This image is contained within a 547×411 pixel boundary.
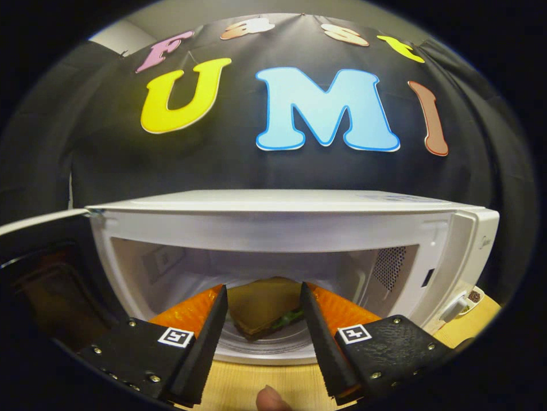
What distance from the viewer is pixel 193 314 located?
0.299 feet

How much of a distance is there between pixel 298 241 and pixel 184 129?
1.611 ft

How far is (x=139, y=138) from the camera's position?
0.441 m

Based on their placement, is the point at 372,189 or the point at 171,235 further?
the point at 372,189

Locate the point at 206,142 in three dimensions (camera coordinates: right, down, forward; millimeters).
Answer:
(-167, -187, 435)

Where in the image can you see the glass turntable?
(267, 349)

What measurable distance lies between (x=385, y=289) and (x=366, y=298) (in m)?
0.051

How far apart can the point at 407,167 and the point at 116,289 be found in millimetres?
612

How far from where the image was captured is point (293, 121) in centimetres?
40.9

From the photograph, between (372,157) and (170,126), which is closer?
(372,157)

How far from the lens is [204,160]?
0.442 m

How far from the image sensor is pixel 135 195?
46.7 centimetres

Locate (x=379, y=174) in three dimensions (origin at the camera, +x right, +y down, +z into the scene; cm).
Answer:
(25.7, -8.8, 39.9)

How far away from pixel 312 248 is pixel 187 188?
43.3 centimetres

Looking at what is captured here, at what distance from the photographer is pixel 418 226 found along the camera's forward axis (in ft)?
0.332

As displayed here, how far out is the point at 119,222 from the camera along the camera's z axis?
111 millimetres

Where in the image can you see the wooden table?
[241,389]

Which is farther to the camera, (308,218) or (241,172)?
(241,172)

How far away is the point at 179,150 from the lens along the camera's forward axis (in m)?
0.442
